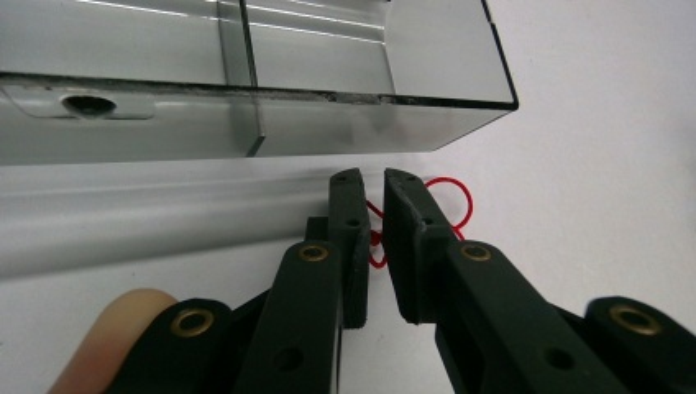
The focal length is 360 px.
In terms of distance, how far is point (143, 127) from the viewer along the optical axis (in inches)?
2.44

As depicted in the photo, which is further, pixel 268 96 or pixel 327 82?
pixel 327 82

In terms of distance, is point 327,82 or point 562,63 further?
point 562,63

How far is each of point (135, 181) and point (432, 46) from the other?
0.095 metres

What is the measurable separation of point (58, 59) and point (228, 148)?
49 millimetres

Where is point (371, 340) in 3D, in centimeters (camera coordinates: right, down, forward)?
(0.7, 4.2, 10.5)

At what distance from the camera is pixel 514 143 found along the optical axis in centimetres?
15.5

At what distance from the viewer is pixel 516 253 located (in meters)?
0.140

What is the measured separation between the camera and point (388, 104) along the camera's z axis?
0.072 meters

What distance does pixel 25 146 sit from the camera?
2.45 inches

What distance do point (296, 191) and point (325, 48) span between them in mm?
53

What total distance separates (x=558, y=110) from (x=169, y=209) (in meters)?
0.179

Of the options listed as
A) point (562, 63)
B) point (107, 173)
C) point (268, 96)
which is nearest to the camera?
point (268, 96)

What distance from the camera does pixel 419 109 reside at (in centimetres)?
7.7

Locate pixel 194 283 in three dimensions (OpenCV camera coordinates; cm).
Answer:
(-3.8, 2.1, 8.9)

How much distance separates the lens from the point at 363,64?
12.8cm

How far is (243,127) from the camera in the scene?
7.0cm
